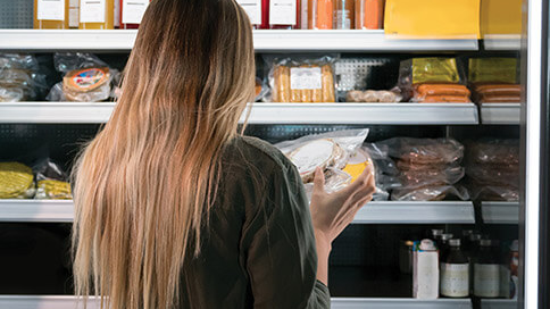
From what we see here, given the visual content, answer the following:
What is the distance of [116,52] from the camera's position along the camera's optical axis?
2475mm

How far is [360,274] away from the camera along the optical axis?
8.13ft

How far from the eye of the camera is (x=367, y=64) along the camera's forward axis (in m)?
2.59

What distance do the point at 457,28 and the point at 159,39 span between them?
43.5 inches

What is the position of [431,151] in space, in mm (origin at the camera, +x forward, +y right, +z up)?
(2274, 478, 7)

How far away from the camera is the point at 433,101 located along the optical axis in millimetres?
2165

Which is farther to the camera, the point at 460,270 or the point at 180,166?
the point at 460,270

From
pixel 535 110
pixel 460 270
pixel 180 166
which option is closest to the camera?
pixel 180 166

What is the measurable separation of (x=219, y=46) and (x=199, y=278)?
15.8 inches

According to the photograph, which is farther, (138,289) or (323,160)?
(323,160)

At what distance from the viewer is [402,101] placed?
2334 mm

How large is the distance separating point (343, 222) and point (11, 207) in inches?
40.4

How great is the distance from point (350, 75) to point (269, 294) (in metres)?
1.52

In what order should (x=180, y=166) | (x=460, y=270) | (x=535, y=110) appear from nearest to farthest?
(x=180, y=166) → (x=535, y=110) → (x=460, y=270)

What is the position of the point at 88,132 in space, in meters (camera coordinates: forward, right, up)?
(2.53, -0.68, 0.08)

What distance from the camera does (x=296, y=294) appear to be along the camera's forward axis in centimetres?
120

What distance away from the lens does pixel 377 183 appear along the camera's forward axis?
229 centimetres

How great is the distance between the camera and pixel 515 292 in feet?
6.41

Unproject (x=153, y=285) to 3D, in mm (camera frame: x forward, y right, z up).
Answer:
(1180, -204, -222)

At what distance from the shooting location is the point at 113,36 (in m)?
1.98

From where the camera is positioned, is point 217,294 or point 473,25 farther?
point 473,25

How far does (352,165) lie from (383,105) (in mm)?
195

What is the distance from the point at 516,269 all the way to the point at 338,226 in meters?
0.70
